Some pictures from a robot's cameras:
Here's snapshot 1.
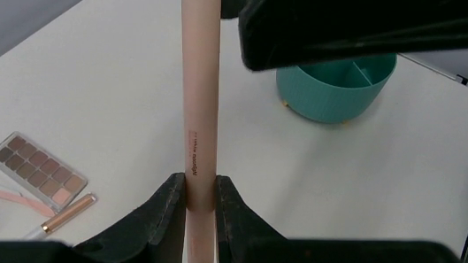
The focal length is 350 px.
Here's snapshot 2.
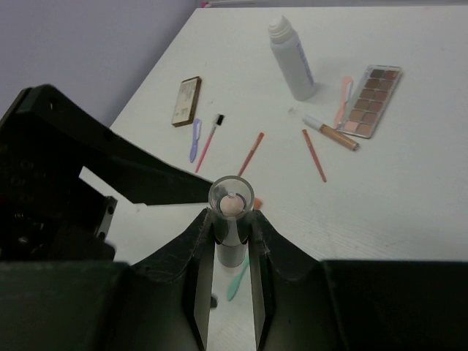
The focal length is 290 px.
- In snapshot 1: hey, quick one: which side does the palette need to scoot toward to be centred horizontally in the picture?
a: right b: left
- a
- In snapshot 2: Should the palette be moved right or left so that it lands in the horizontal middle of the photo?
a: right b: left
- b
